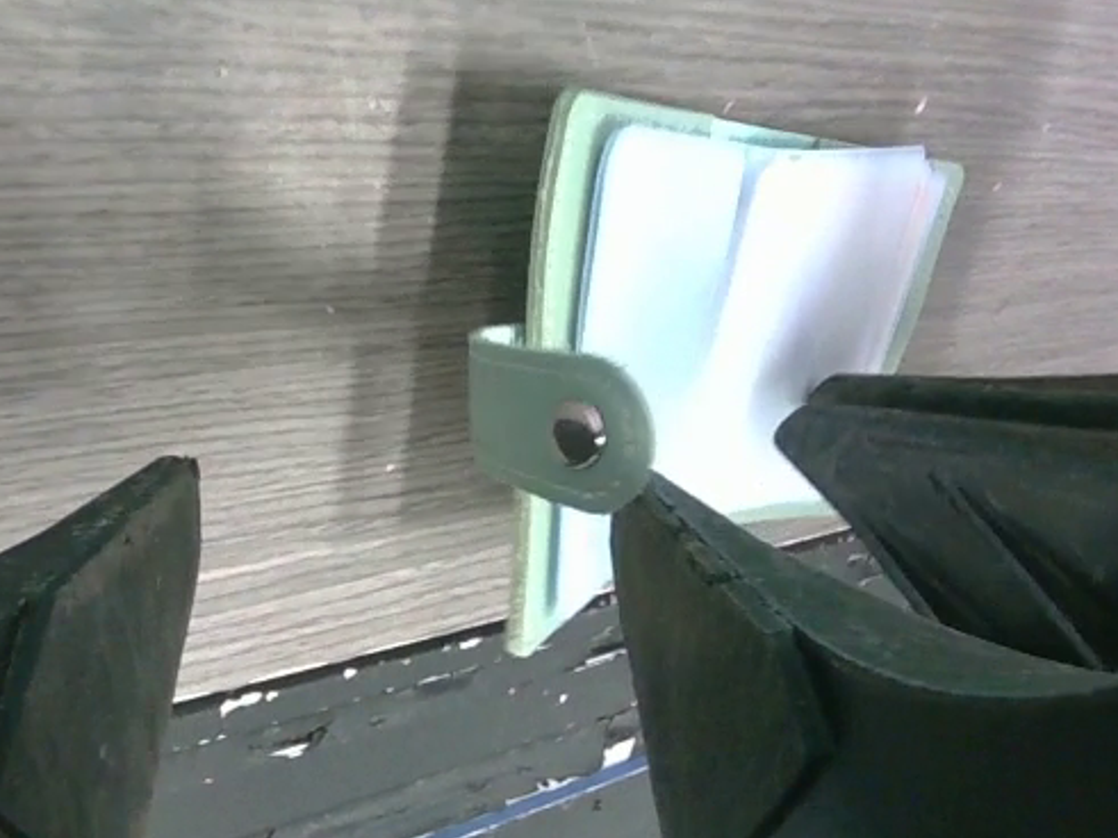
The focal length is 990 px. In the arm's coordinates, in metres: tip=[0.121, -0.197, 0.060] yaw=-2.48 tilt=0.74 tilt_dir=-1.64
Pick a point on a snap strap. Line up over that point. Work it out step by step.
Snap strap: at (565, 426)
Going straight down, the gripper lands at: (272, 394)
Error right in the picture ≈ 0.024 m
Error up in the picture ≈ 0.009 m (as if seen from straight overhead; perspective puts the point's pixel below the landing spot)
Picture right, in the arm's axes = (cos(yaw), sin(yaw)) = (cos(-2.48), sin(-2.48)) = (-0.789, -0.614)
Picture up, in the arm's axes = (-sin(yaw), cos(yaw)) = (0.614, -0.789)
Move = error right × picture right + error up × picture up = 0.024 × (-0.789, -0.614) + 0.009 × (0.614, -0.789) = (-0.013, -0.022) m
Goal = tip + move = (0.121, -0.197) + (-0.013, -0.022) = (0.108, -0.219) m
Distance to move = √((-0.013)² + (-0.022)²) = 0.026 m
Lined up to begin with (within 0.02 m)? 0.026 ≥ 0.02, so no
